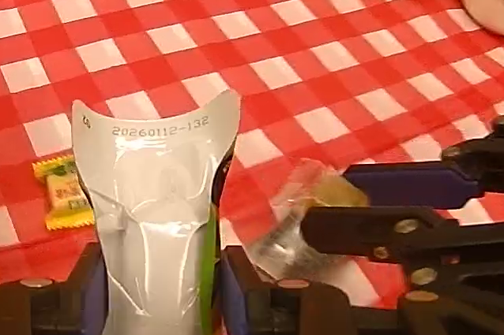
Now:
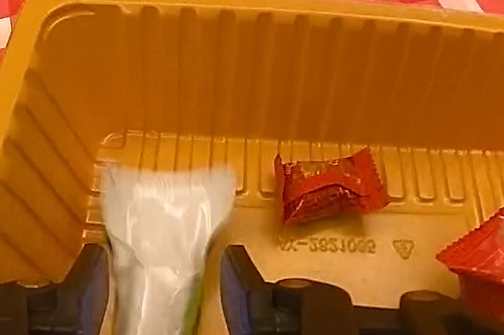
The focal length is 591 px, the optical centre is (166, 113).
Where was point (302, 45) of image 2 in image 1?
out of view
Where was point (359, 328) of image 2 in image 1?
on the gripper
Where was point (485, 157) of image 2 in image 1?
out of view
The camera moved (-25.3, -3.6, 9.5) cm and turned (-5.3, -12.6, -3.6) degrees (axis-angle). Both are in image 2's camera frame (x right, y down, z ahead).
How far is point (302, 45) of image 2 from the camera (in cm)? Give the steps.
In image 1: out of view, so can't triangulate
Depth ≈ 23.8 cm
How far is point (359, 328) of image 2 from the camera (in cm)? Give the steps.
In image 1: it moves with the camera, so can't triangulate
Depth ≈ 9.0 cm
